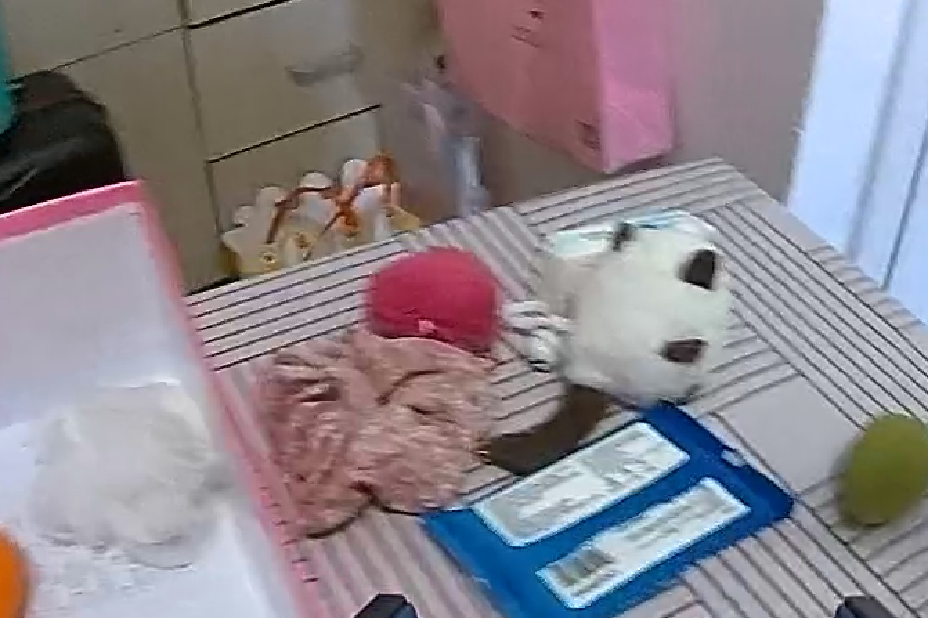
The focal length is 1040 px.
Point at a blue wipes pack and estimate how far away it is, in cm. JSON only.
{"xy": [610, 526], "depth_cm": 40.4}
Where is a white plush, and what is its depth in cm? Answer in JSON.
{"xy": [645, 325], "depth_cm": 44.4}
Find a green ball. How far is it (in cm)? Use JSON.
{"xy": [887, 466], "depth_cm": 42.3}
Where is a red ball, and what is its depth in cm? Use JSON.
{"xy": [433, 300], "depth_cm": 47.3}
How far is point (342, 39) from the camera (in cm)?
122.5
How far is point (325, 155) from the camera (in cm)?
131.4
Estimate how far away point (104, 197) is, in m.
0.384
